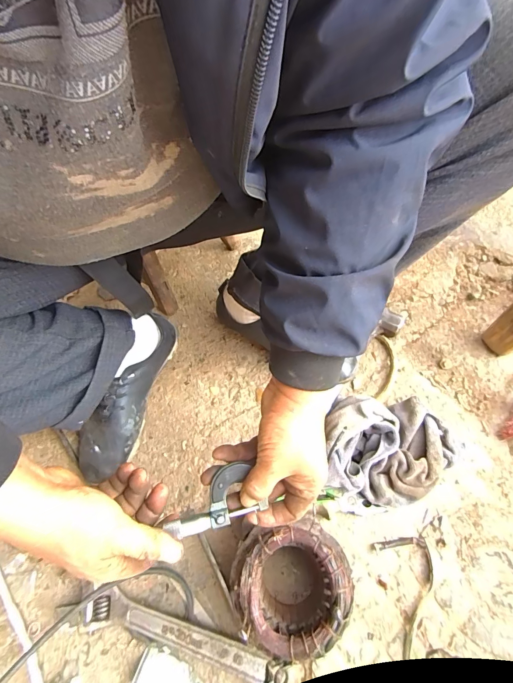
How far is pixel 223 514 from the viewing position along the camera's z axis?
0.332 meters

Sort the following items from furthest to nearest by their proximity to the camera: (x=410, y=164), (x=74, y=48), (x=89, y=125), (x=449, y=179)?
(x=449, y=179)
(x=410, y=164)
(x=89, y=125)
(x=74, y=48)

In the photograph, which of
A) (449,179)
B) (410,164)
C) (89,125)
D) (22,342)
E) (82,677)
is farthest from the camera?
(82,677)

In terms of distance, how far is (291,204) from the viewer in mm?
254

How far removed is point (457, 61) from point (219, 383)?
478 mm

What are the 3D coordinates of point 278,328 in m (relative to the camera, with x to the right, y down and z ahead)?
(0.018, -0.011, 0.288)

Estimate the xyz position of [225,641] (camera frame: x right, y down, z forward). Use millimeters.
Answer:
(-35, 339, 387)

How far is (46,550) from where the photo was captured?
255mm

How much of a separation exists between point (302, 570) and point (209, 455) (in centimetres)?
19.5

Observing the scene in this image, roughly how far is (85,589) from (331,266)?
18.97 inches

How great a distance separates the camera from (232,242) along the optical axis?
0.696 m

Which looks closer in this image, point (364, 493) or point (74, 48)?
point (74, 48)

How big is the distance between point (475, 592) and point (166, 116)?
1.947 ft

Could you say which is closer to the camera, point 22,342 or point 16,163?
point 16,163

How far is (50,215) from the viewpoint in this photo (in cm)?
20.4

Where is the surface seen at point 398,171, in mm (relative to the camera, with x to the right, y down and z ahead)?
(92, -110, 221)

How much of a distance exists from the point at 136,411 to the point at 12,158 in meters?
0.375

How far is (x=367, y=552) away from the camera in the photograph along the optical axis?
17.75 inches

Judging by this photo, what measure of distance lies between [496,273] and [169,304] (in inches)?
25.04

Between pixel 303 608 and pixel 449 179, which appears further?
pixel 303 608

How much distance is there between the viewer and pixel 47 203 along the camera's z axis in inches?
7.56

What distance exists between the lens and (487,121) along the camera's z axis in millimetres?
247

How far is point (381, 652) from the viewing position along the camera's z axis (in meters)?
0.400
